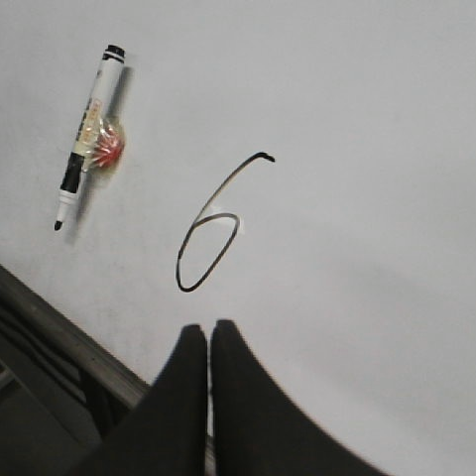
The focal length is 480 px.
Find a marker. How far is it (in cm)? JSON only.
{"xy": [111, 66], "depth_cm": 35.2}
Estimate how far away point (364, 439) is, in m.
0.243
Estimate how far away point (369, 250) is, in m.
0.251
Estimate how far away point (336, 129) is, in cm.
27.0
